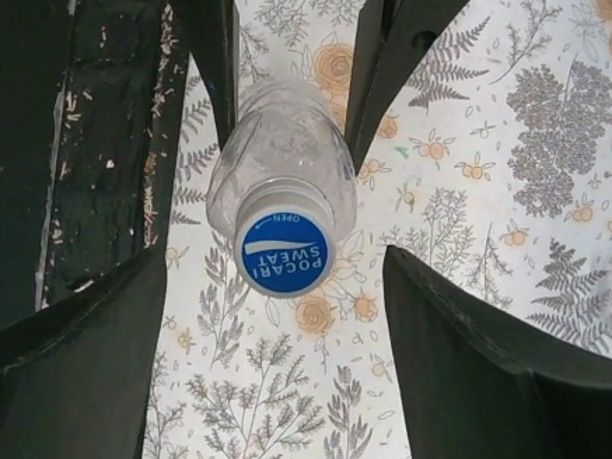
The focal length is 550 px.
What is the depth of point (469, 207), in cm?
42.7
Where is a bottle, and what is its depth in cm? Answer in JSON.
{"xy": [283, 185], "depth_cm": 18.1}
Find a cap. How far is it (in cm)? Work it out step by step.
Position in the image: (283, 224)
Edges: (235, 237), (331, 237)
Size in pixels = 331 - 235 = 96 px
True size ≈ 2.7 cm
Distance = focal length · true size / size in pixels = 550 · 2.7 / 96 = 15.5 cm
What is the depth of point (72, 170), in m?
0.406
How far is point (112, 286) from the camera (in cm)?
11.1
